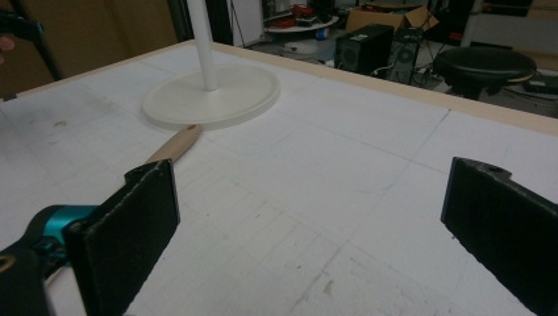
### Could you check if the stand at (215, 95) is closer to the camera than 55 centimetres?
yes

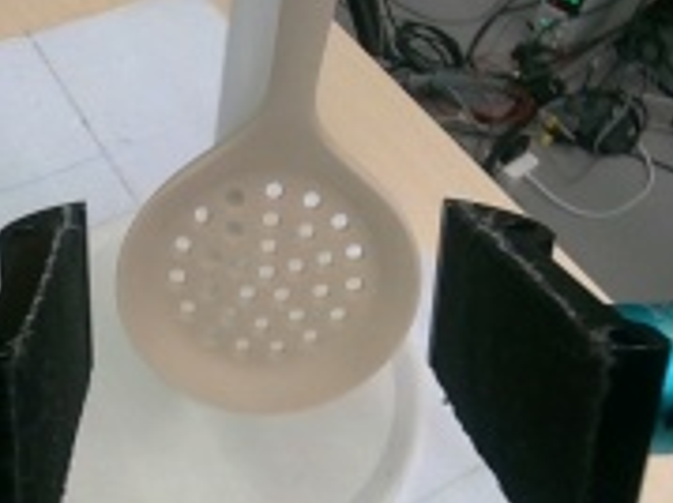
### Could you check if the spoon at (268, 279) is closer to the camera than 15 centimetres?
no

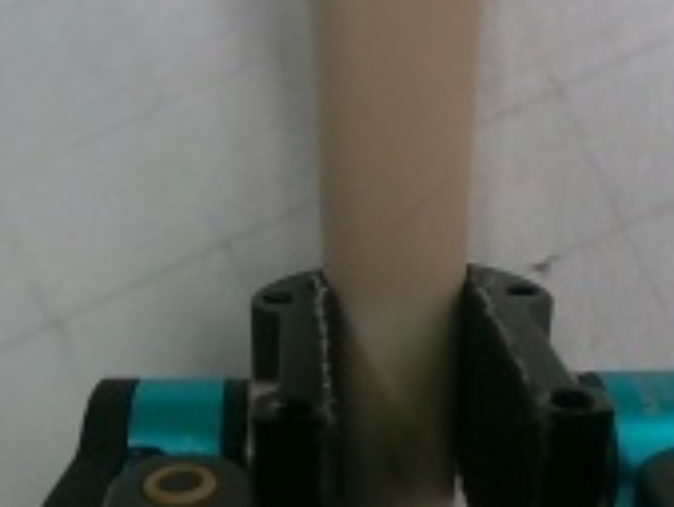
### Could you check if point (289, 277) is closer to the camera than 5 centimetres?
no

